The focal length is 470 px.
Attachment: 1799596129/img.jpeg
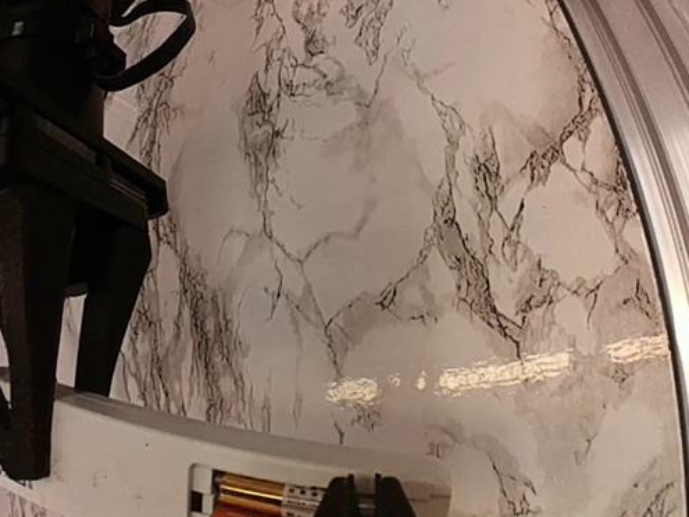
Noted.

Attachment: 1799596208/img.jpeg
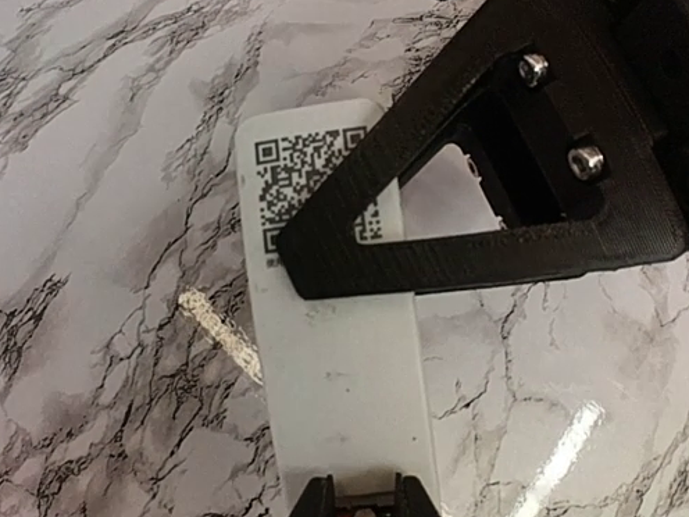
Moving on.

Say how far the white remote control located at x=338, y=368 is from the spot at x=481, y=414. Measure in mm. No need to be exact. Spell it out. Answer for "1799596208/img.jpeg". One hundred twenty-seven millimetres
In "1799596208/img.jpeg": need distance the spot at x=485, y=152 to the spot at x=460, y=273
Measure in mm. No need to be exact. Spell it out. Forty-four millimetres
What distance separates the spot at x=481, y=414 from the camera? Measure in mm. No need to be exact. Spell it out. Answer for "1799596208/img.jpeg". One hundred ninety-six millimetres
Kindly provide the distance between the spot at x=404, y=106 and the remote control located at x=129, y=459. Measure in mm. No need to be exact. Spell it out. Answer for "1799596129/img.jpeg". Two hundred twenty-three millimetres
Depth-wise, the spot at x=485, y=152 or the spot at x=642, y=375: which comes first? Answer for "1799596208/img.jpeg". The spot at x=485, y=152
